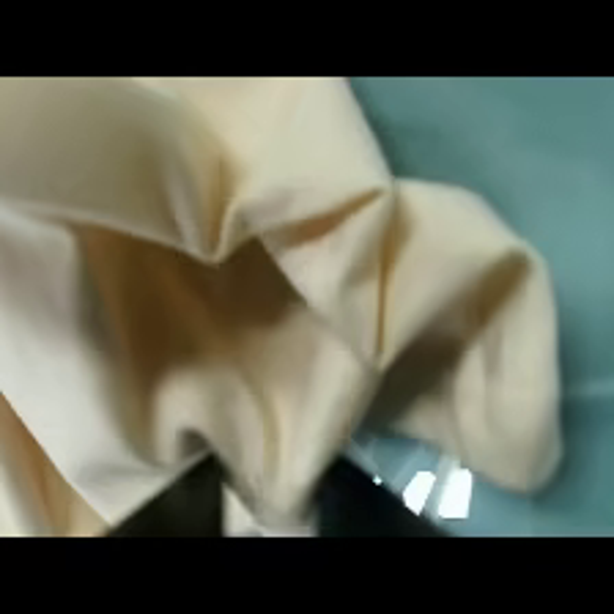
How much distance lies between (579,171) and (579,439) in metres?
0.055

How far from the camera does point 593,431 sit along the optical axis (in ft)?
0.410

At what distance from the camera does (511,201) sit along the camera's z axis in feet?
0.373

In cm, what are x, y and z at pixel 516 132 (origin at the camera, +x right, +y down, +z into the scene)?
(4.3, -3.6, 10.8)

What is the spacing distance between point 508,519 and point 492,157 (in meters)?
0.083

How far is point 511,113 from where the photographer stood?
0.352 feet

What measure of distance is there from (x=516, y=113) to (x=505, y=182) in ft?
0.038

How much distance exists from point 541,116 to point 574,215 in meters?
0.018

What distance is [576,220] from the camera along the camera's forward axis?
0.354 ft

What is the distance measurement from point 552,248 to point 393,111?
3.9 cm

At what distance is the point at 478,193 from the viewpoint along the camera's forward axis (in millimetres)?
117

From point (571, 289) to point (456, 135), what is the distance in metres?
0.035

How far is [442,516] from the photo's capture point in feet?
0.519

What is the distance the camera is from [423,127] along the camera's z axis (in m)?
0.117

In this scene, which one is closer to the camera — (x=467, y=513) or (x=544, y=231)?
(x=544, y=231)

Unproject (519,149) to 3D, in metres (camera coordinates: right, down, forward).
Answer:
(0.044, -0.033, 0.109)

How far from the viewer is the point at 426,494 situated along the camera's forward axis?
0.518 feet

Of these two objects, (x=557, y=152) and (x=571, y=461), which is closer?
(x=557, y=152)

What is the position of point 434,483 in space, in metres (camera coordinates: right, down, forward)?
(0.041, 0.035, 0.155)

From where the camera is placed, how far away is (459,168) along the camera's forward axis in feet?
0.384
